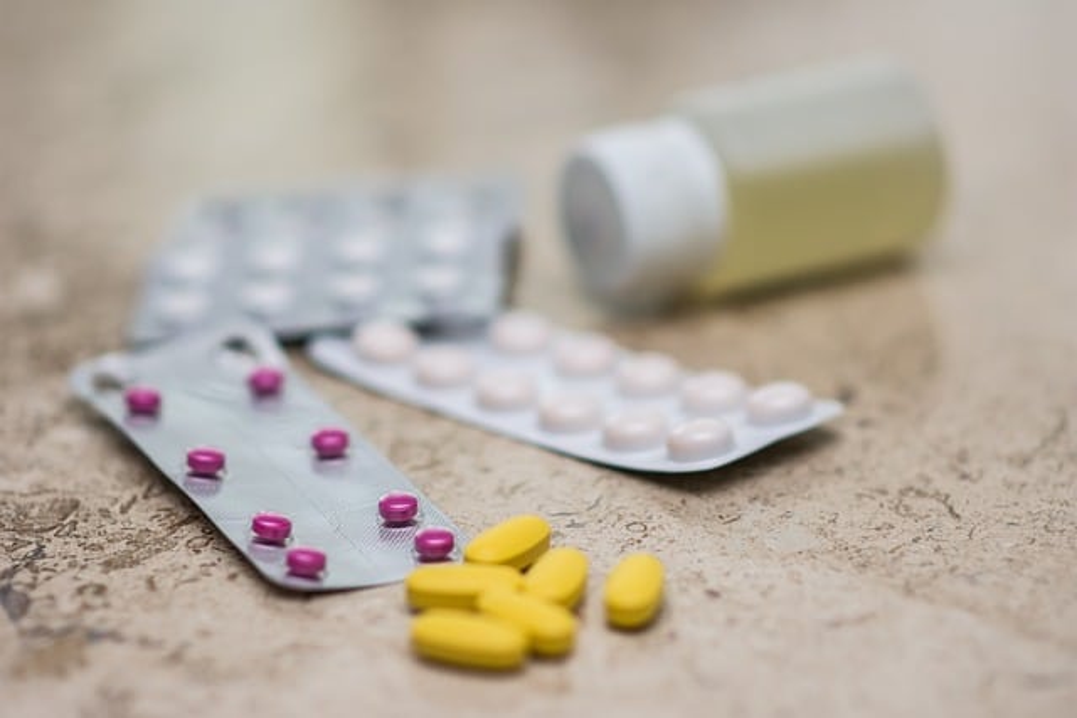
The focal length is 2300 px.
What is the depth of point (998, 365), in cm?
42.1
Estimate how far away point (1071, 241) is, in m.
0.48
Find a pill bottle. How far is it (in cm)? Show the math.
Position in the image: (756, 184)
Opposite edges: (564, 231), (938, 140)
Span in the image = sqrt((938 - 564)^2 + (231 - 140)^2) = 385 px
Actual span ≈ 7.5 cm
Distance from the camera = focal length * actual span / span in the image = 2300 * 7.5 / 385 = 44.8 cm
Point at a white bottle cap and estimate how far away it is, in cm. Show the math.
Position in the image: (643, 211)
Opposite edges: (628, 306), (658, 120)
Span in the image = sqrt((658 - 628)^2 + (306 - 120)^2) = 188 px
Actual span ≈ 3.6 cm
Distance from the camera = focal length * actual span / span in the image = 2300 * 3.6 / 188 = 44.0 cm
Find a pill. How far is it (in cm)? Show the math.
Position in the image: (468, 639)
Opposite edges: (411, 629), (525, 649)
Span in the image = sqrt((525 - 411)^2 + (649 - 629)^2) = 116 px
Actual span ≈ 1.6 cm
Distance from the camera = focal length * actual span / span in the image = 2300 * 1.6 / 116 = 31.7 cm
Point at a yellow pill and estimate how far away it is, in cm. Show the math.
Position in the image: (456, 584)
Opposite edges: (408, 591), (522, 577)
Span in the image = sqrt((522 - 408)^2 + (591 - 577)^2) = 115 px
Actual span ≈ 1.7 cm
Distance from the camera = focal length * actual span / span in the image = 2300 * 1.7 / 115 = 34.0 cm
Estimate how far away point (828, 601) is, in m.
0.34
